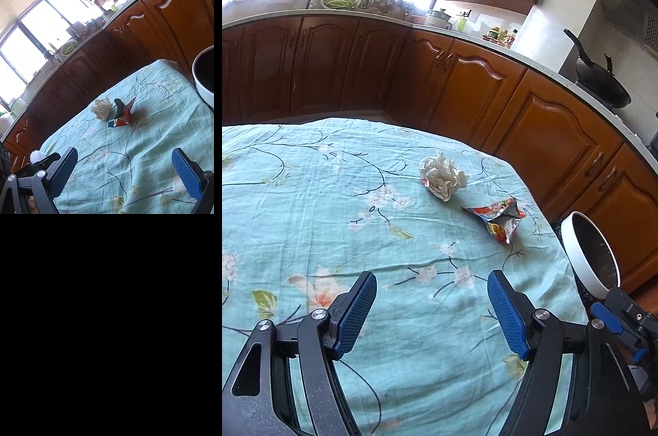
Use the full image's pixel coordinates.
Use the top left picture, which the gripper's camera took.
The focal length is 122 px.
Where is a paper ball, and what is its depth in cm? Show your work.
Position in the image: (101, 108)
Edge pixels: (96, 117), (107, 97)
Span in pixels = √((107 - 96)² + (117 - 97)²) = 23 px
Actual span ≈ 6.4 cm
Distance = focal length × actual span / span in pixels = 122 × 6.4 / 23 = 33.9 cm
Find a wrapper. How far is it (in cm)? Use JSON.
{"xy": [122, 114], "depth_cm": 25.3}
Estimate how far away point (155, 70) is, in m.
0.33
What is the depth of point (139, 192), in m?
0.14
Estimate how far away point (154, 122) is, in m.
0.22
